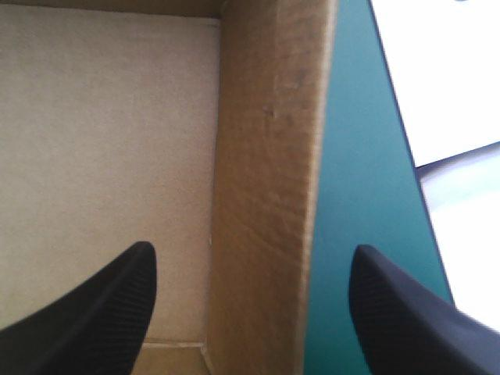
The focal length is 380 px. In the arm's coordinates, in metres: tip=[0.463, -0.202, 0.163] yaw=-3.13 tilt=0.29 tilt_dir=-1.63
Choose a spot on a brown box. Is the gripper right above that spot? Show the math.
Brown box: at (126, 105)
Going straight down, the gripper lands at: (247, 216)
Offset right in the picture ≈ -0.066 m
Offset up in the picture ≈ 0.060 m
Picture right, in the arm's axes = (cos(yaw), sin(yaw)) = (cos(-3.13), sin(-3.13)) = (-1.000, -0.012)
Picture up, in the arm's axes = (-sin(yaw), cos(yaw)) = (0.012, -1.000)
Move = offset right × picture right + offset up × picture up = -0.066 × (-1.000, -0.012) + 0.060 × (0.012, -1.000) = (0.067, -0.059) m
Target = tip + move = (0.463, -0.202) + (0.067, -0.059) = (0.530, -0.261) m
Distance to move = √(0.067² + (-0.059)²) = 0.089 m
Lined up (within 0.02 m)? 0.089 ≥ 0.02, so no
